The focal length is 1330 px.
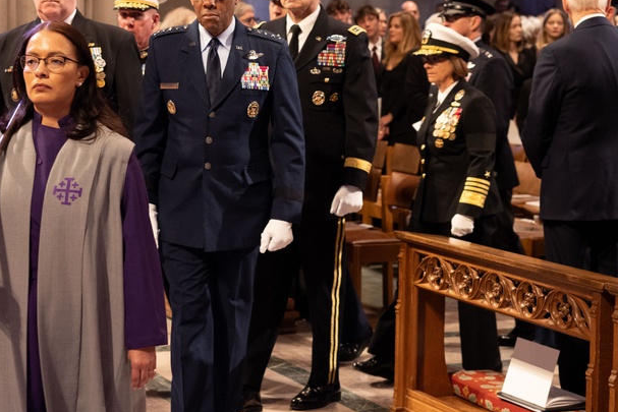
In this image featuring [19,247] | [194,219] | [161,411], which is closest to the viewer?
[19,247]

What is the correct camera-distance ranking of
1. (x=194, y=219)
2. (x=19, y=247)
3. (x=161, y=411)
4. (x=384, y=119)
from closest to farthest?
(x=19, y=247)
(x=194, y=219)
(x=161, y=411)
(x=384, y=119)

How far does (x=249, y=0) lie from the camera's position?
31.5 m

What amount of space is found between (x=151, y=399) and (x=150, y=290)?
271 cm

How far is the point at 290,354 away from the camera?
7.00 meters

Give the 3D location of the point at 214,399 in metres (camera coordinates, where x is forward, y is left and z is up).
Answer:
(4.96, 0.35, -0.72)

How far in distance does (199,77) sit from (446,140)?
151 cm

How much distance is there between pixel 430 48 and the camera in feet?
19.6

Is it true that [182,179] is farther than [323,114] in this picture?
No

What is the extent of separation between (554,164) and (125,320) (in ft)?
8.86

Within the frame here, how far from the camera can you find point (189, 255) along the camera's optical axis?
16.2ft

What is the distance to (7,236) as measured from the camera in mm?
3426

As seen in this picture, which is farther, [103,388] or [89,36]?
[89,36]

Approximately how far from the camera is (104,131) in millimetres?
3556

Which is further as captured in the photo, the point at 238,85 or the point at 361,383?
the point at 361,383

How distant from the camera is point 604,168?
554 cm

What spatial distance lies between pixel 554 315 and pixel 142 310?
1.78 m

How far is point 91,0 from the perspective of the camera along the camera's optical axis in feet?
33.5

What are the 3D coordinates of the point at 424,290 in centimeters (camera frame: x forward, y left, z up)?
(556, -48, -35)

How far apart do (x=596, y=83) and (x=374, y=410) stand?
173 cm

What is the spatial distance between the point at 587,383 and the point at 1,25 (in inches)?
267

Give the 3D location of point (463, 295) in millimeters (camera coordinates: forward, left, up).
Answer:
(5197, -608, -352)

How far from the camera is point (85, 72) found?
3553mm
